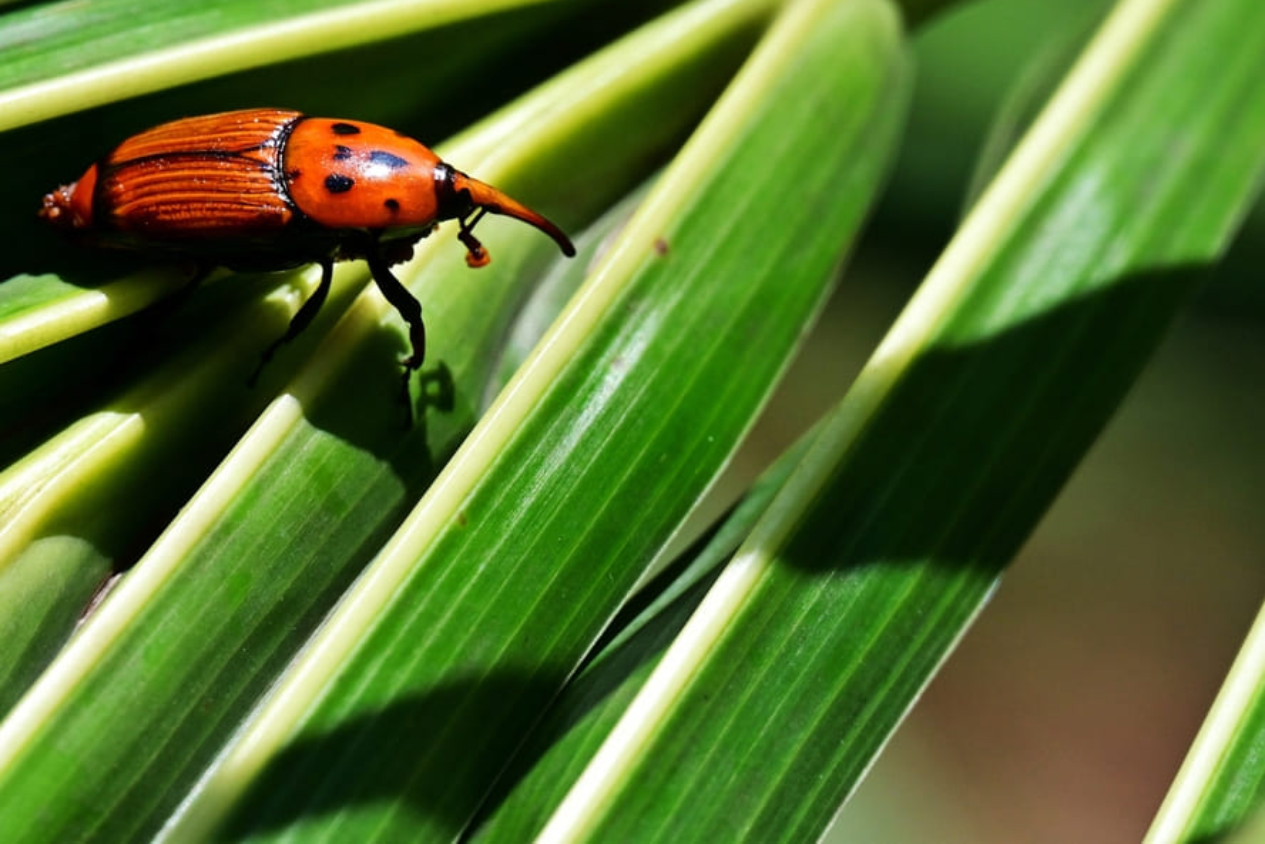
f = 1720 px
I want to know how far pixel column 101, row 361 is from the camera.
1) 22 centimeters 2) 10 centimeters 3) 7 centimeters 4) 15 centimeters
2
What is the depth value of the beetle at column 282, row 203?
1) 6 centimeters 2) 12 centimeters 3) 21 centimeters 4) 4 centimeters
2
So is the narrow green leaf at column 584, row 492 further from the camera than 20 centimeters, would you say?
1) Yes 2) No
2
how far away is pixel column 443, row 515 from the camera in this shot
1) 91 centimeters 2) 21 centimeters 3) 43 centimeters 4) 10 centimeters
4
How much distance lies between the beetle at column 282, row 203 and the narrow green leaf at column 584, row 492, point to point?
1) 2 centimeters 2) 3 centimeters
2
